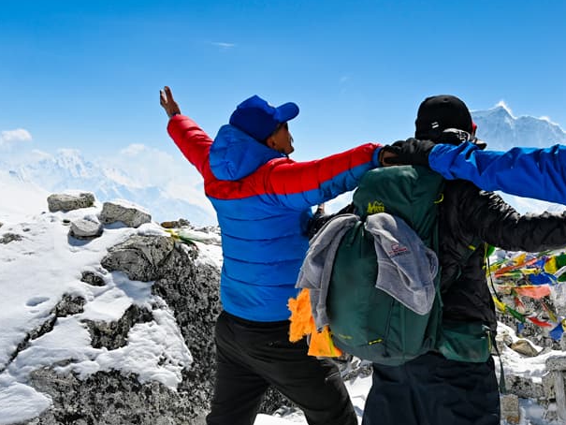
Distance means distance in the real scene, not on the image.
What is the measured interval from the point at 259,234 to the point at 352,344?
3.06 ft

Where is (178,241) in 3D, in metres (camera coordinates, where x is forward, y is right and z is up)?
(6.80, -0.97, -0.31)

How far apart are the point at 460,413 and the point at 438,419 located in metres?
0.11

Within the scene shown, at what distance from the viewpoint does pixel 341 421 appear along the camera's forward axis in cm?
336

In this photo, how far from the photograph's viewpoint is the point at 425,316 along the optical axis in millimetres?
2570

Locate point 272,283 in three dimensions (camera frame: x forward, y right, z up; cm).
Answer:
(336, -4, -36)

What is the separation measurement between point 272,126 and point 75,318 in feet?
10.3

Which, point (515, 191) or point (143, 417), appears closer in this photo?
point (515, 191)

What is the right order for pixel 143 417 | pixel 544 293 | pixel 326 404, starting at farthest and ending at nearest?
1. pixel 544 293
2. pixel 143 417
3. pixel 326 404

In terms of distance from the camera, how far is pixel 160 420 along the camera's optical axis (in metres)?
5.46

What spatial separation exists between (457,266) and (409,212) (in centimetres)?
32

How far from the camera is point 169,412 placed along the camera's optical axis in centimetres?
553

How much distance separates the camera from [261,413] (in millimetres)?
6189

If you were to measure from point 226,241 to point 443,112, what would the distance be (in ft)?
4.44

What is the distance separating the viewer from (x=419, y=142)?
2822 millimetres

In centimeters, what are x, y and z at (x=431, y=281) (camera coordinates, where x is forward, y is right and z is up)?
(257, 60, -28)

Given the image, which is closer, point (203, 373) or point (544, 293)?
point (203, 373)

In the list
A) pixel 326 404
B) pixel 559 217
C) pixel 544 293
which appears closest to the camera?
pixel 559 217

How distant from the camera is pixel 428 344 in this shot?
2.60 metres

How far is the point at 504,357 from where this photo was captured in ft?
24.3

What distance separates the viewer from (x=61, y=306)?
586 centimetres

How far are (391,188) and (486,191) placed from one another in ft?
1.33
